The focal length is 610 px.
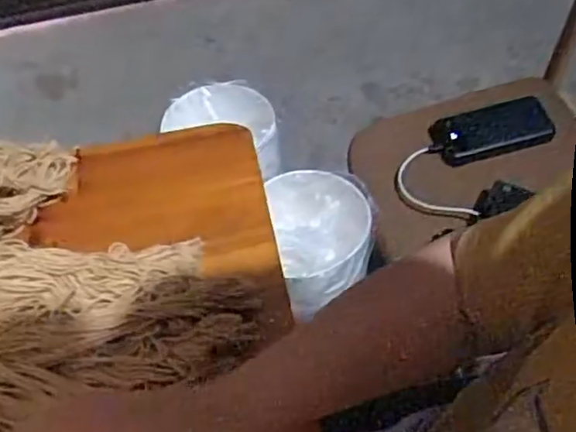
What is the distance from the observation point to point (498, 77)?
154.8 centimetres

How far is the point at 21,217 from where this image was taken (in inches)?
18.43

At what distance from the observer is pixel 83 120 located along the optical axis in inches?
62.87

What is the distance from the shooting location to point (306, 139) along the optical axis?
152.8 cm

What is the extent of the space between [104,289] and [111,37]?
1.357 metres

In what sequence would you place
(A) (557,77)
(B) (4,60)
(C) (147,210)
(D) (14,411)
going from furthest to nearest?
(B) (4,60)
(A) (557,77)
(C) (147,210)
(D) (14,411)

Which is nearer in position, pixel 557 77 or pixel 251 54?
pixel 557 77

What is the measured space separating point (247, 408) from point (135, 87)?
53.96 inches

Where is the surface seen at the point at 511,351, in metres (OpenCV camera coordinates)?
(0.120, 0.073, 0.328)

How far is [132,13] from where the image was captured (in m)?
1.631

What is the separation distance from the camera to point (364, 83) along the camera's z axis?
1525 millimetres

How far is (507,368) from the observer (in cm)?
33.0

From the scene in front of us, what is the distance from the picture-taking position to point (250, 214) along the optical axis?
1.559 feet

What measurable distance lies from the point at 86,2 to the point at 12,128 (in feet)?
1.379

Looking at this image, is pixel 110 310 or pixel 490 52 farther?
pixel 490 52

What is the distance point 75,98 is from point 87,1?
0.306 m

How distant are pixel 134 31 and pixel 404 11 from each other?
700 mm

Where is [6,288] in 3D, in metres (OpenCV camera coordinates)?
(-0.171, 0.044, 0.372)

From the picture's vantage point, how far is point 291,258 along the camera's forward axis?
76.1cm

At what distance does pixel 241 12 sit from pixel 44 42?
1.704ft

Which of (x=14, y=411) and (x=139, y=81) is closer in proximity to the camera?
(x=14, y=411)

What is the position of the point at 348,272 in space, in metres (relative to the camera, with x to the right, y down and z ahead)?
(0.078, 0.072, 0.790)

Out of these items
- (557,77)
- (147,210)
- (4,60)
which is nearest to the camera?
(147,210)
